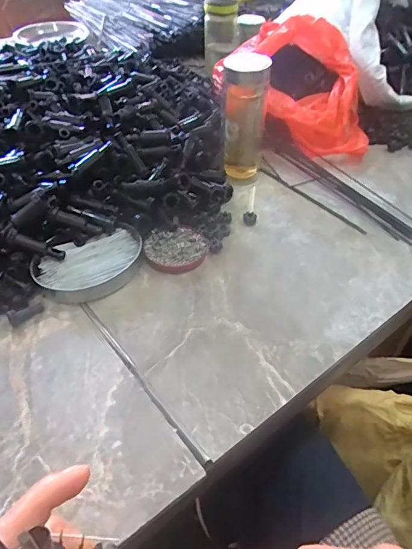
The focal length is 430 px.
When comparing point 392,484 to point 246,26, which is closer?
point 392,484

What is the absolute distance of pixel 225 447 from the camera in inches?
15.07

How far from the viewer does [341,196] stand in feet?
2.08

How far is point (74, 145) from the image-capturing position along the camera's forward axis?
1.872 ft

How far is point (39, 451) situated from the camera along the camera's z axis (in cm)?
37.5

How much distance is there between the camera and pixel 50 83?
2.214 feet

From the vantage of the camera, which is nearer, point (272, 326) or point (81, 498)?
point (81, 498)

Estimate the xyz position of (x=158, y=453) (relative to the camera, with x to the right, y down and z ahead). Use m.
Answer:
(-0.042, 0.158, 0.376)

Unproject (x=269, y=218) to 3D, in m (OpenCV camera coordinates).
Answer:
(0.091, -0.080, 0.608)

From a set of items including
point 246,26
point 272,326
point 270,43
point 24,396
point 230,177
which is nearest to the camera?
point 24,396

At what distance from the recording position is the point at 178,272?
1.747 feet

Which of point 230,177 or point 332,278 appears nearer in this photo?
point 332,278

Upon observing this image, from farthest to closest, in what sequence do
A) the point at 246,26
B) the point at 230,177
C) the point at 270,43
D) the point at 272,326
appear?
the point at 246,26
the point at 270,43
the point at 230,177
the point at 272,326

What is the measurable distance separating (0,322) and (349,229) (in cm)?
45.9

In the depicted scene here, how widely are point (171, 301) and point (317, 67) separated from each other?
58.9 centimetres

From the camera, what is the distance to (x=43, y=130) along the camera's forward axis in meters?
0.59

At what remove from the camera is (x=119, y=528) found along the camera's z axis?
335 millimetres

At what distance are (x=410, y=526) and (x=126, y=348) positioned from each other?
378mm

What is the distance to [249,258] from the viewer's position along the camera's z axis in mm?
552

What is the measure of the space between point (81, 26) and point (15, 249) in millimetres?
893

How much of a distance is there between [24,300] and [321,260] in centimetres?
36.7

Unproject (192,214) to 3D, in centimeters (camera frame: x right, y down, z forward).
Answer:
(-1.9, -8.6, 60.8)

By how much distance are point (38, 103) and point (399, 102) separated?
0.62m
